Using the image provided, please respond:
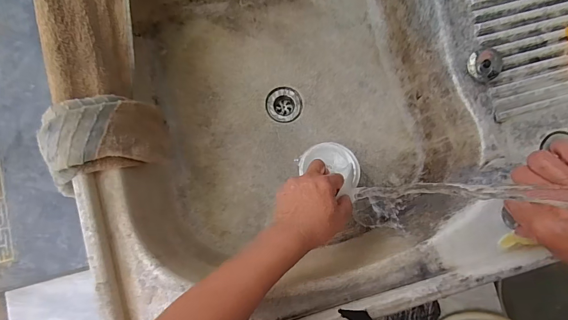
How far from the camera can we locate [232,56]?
1.944 ft

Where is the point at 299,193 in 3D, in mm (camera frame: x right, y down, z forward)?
(18, 38, 353)

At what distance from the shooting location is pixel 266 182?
0.555 meters

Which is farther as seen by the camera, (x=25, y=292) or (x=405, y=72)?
(x=25, y=292)

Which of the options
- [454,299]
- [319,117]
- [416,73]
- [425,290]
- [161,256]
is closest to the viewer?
[425,290]

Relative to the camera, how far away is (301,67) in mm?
605

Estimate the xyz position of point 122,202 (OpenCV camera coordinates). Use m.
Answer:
(-0.187, 0.049, 0.360)

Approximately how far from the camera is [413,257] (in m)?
0.360

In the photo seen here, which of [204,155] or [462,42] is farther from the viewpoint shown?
[204,155]

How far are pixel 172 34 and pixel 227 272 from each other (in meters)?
0.471

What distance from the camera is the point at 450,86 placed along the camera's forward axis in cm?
46.0

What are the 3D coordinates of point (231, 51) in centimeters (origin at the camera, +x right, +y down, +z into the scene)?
(-10.1, -20.7, 59.3)

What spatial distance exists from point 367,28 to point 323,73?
120 mm

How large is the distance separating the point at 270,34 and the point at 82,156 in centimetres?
40.9

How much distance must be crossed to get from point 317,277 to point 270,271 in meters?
0.089

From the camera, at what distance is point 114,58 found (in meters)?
0.411

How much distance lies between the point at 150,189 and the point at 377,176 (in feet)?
1.209

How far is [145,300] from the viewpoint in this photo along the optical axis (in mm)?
345

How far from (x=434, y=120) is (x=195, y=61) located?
43.5 centimetres

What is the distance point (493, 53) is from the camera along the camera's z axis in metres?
0.455

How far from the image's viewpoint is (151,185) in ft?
1.433

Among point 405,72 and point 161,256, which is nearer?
point 161,256

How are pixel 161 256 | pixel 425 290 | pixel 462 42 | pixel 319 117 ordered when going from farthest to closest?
1. pixel 319 117
2. pixel 462 42
3. pixel 161 256
4. pixel 425 290
